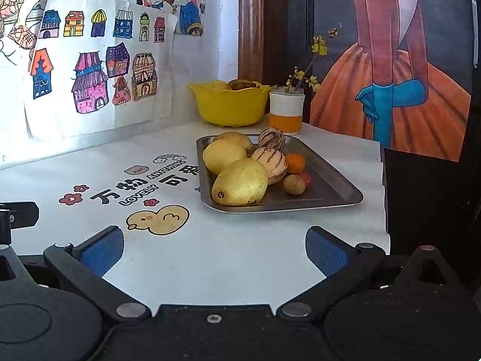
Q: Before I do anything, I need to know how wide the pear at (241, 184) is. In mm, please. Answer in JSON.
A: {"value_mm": 60}
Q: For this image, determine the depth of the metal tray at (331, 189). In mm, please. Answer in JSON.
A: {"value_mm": 367}
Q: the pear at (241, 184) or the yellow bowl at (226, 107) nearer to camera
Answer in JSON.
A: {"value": "pear"}
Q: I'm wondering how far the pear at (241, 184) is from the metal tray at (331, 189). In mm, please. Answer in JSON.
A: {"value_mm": 151}
